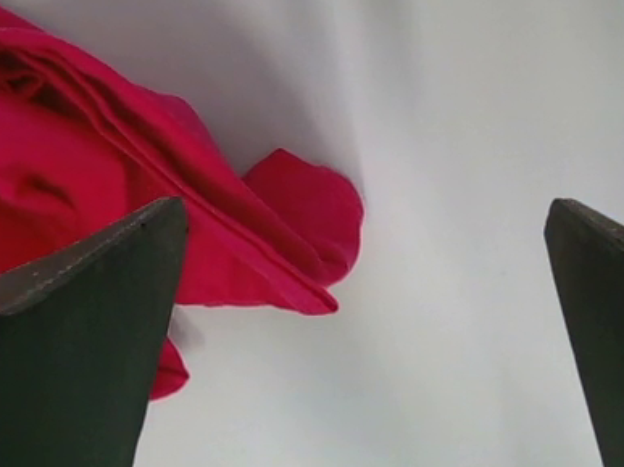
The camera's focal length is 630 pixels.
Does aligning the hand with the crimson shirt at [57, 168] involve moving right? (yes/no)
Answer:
no
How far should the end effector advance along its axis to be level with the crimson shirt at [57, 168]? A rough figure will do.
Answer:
roughly 9 cm
